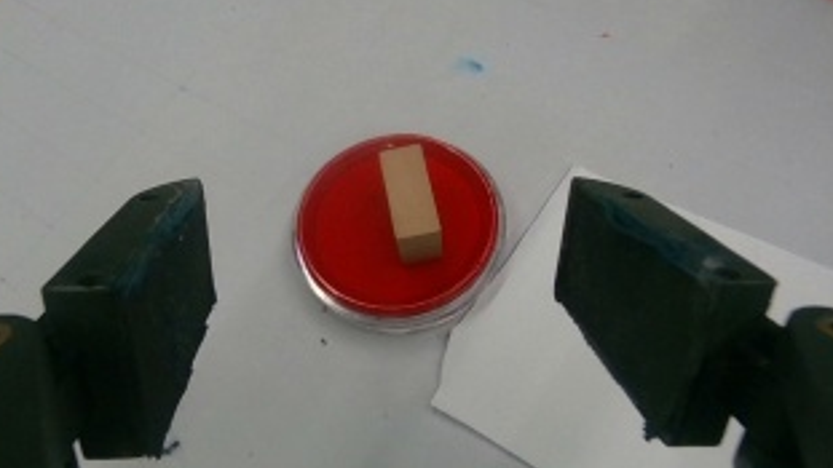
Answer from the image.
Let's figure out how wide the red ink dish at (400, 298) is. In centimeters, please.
7.6
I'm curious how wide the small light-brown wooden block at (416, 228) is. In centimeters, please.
1.4
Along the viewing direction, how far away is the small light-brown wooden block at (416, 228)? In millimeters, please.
189
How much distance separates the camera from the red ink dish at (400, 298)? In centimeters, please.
20.5
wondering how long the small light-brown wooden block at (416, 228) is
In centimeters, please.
4.0
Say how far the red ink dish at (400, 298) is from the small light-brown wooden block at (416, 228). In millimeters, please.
29
